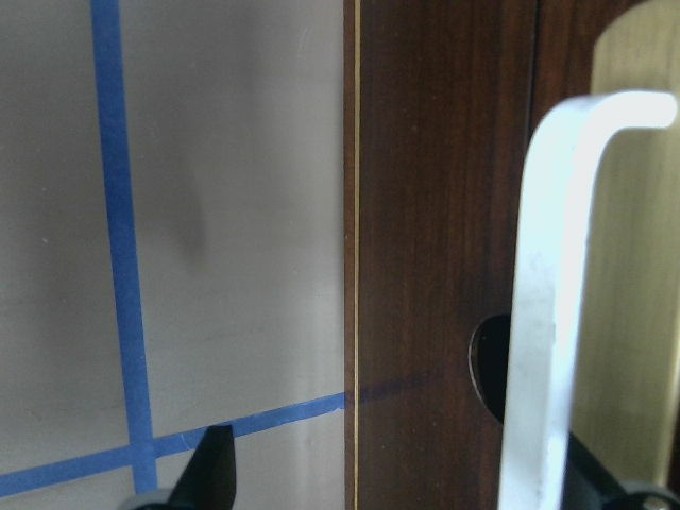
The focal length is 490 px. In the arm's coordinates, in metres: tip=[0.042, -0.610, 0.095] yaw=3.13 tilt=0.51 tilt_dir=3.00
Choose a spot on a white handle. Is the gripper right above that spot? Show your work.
White handle: at (570, 140)
Going straight down, the gripper lands at: (273, 342)
Error right in the image ≈ 0.008 m
Error up in the image ≈ 0.090 m
Image right, in the arm's axes = (cos(yaw), sin(yaw)) = (cos(3.13), sin(3.13)) = (-1.000, 0.012)
Image up, in the arm's axes = (-sin(yaw), cos(yaw)) = (-0.012, -1.000)
Move = error right × image right + error up × image up = 0.008 × (-1.000, 0.012) + 0.090 × (-0.012, -1.000) = (-0.009, -0.090) m
New position = tip + move = (0.042, -0.610) + (-0.009, -0.090) = (0.033, -0.700) m
Length of the move = √((-0.009)² + (-0.090)²) = 0.090 m
Lined up (within 0.02 m)? 0.090 ≥ 0.02, so no
